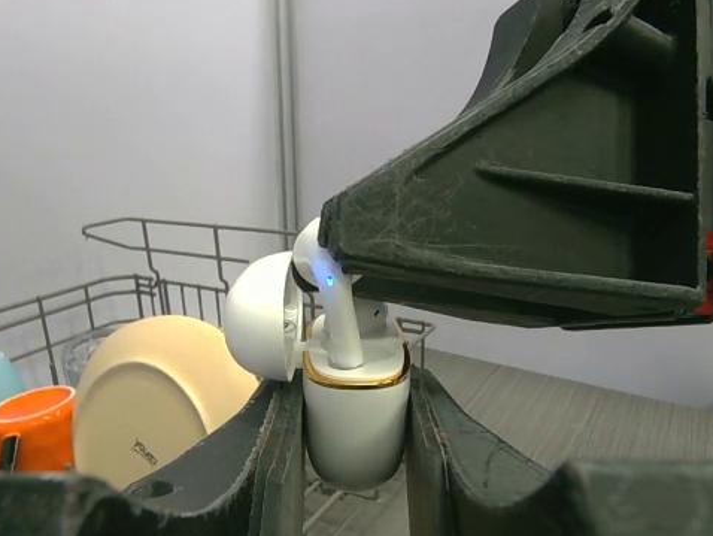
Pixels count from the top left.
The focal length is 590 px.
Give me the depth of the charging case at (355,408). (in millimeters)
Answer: 113 millimeters
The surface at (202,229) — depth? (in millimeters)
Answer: 901 millimeters
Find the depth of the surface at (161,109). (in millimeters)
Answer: 821 millimeters
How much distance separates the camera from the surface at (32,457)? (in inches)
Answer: 18.0 inches
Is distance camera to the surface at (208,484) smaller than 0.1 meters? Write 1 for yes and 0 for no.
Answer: 1
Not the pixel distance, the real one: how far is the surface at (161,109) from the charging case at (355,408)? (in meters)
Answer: 0.795 meters
